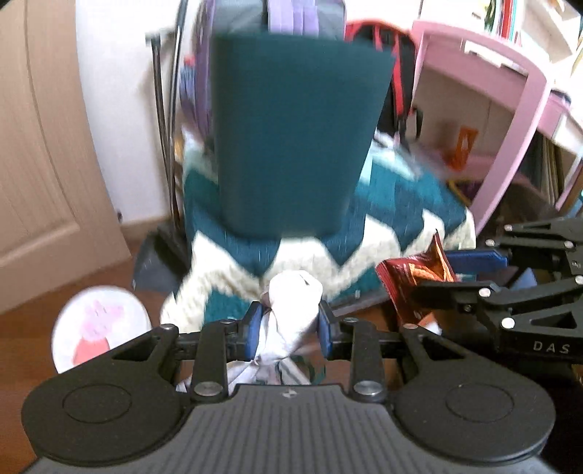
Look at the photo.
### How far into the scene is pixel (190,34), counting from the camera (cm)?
48.1 cm

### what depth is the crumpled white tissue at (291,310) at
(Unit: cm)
13.4 cm

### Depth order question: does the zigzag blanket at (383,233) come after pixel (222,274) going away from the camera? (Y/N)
Y

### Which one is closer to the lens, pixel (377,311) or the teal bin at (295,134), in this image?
the teal bin at (295,134)

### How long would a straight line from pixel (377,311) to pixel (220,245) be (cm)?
55.8 cm

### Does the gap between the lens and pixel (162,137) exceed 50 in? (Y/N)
N

